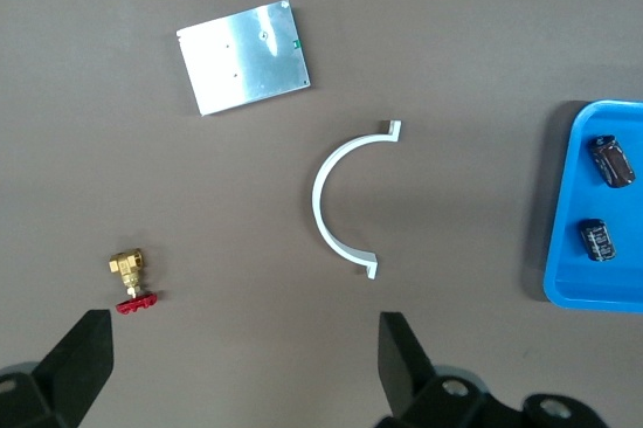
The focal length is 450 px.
Seen from the wrist camera, the curved clip @ (365, 259) is offset from the fingertips by 12.5 centimeters to the right.
Depth-wise, along the approach, the curved clip @ (365, 259) lies in front of the fingers by 40.1 centimeters.
